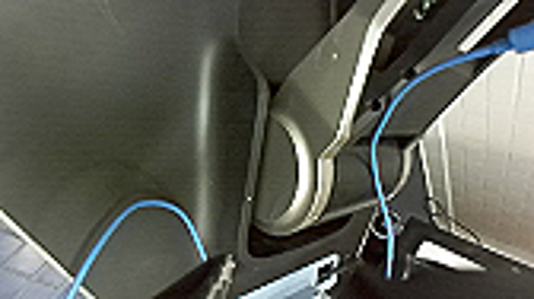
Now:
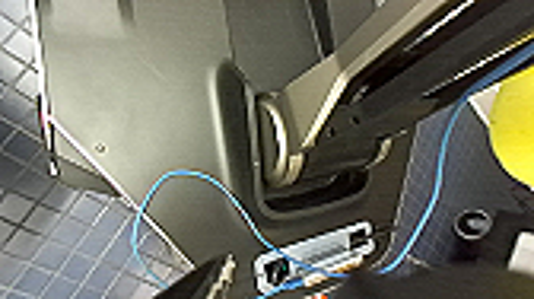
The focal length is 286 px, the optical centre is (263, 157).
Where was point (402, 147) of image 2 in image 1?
hidden
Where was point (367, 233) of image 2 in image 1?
[332, 267]
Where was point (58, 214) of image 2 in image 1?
out of view
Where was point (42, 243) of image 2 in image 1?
out of view
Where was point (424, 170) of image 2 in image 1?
hidden
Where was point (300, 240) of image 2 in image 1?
[268, 282]
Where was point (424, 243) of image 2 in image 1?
hidden
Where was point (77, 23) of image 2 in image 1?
out of view
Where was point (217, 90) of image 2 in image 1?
[213, 81]
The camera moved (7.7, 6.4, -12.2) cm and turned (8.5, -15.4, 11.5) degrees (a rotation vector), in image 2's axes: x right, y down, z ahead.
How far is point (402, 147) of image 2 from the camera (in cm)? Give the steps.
In image 1: hidden, so can't triangulate
Depth by eye ~ 53.7 cm
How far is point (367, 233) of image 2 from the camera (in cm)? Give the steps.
In image 1: (332, 267)
Lens distortion: small
With the camera's turn undone = (332, 267) rotated by (-8.5, 15.4, -11.5) degrees = (461, 309)
Shift in x = 461 - 367 = 94 px
Pixels from centre = 461 - 263 = 198 px
Depth = (focal length * move right - pixels from centre * move ahead) / shift = (286 * 7.7 - 198 * (-12.2)) / 94 = (2202.2 - (-2415.6)) / 94 = 4617.8 / 94 = 49.1 cm
